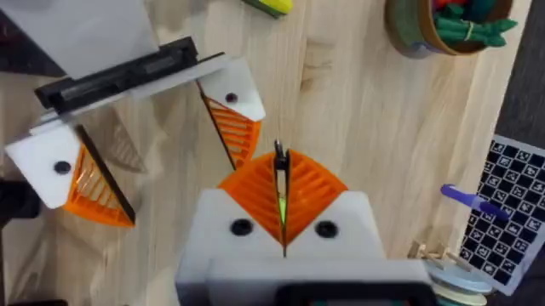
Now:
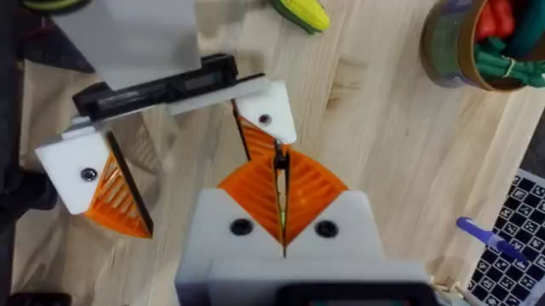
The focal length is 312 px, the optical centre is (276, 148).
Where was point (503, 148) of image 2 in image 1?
[477, 112]
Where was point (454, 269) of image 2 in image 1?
[443, 237]
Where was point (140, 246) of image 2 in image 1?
[131, 247]
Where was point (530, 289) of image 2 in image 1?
[523, 252]
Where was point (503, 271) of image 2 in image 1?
[496, 237]
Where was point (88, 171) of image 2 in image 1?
[62, 164]
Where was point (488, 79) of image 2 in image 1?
[451, 44]
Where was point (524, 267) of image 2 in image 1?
[516, 231]
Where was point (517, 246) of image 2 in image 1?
[507, 211]
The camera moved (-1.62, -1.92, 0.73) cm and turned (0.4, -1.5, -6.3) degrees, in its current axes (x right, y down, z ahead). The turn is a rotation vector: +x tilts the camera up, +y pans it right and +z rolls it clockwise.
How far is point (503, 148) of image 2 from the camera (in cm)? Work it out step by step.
Match in image 1: (477, 112)
Lens distortion: small
With the camera's turn undone = (477, 112) rotated by (-0.4, 1.5, 6.3) degrees = (491, 137)
Disparity in x = 491 - 503 = -12 px
Pixels from centre = 491 - 276 = 215 px
Depth = (focal length * move right - pixels from centre * move ahead) / disparity = (312 * (-1.62) - 215 * 0.73) / (-12) = (-505.44 - 156.95) / (-12) = -662.39 / (-12) = 55.2 cm
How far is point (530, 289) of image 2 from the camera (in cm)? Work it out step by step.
Match in image 1: (523, 252)
Lens distortion: small
With the camera's turn undone = (523, 252) rotated by (-0.4, 1.5, 6.3) degrees = (524, 284)
Disparity in x = 524 - 530 = -6 px, too small to triangulate
Depth by eye ≈ 126.6 cm
